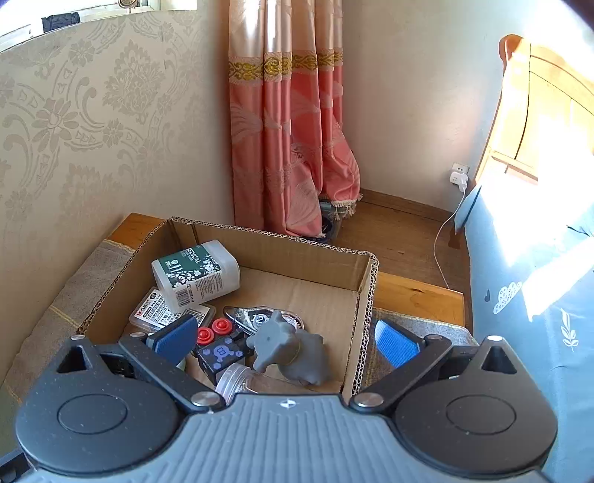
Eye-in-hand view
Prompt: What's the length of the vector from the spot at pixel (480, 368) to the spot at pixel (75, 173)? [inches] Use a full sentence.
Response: The Euclidean distance from the spot at pixel (480, 368) to the spot at pixel (75, 173) measures 19.0 inches.

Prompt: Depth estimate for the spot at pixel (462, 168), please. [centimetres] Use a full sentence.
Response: Along the camera's viewing axis, the spot at pixel (462, 168) is 108.5 centimetres out.

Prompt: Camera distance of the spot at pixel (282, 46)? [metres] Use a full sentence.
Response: The distance from the camera to the spot at pixel (282, 46) is 0.550 metres.

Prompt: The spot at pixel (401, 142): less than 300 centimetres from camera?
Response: Yes.

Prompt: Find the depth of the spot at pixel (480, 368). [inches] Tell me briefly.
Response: The depth of the spot at pixel (480, 368) is 2.4 inches.

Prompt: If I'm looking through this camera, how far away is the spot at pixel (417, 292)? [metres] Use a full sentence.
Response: The z-distance from the camera to the spot at pixel (417, 292) is 0.334 metres.

